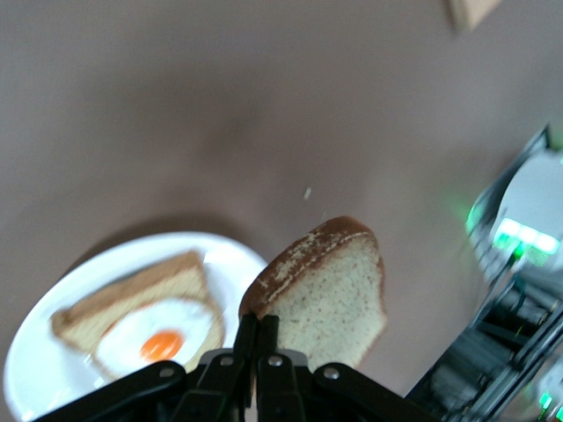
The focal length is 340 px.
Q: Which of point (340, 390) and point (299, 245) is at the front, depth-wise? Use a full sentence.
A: Point (340, 390) and point (299, 245) differ in depth, and the closer of them is point (340, 390).
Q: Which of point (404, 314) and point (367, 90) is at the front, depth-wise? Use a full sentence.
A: Point (404, 314) and point (367, 90) differ in depth, and the closer of them is point (367, 90).
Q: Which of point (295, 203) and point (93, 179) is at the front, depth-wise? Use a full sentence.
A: Point (295, 203) and point (93, 179) differ in depth, and the closer of them is point (93, 179).
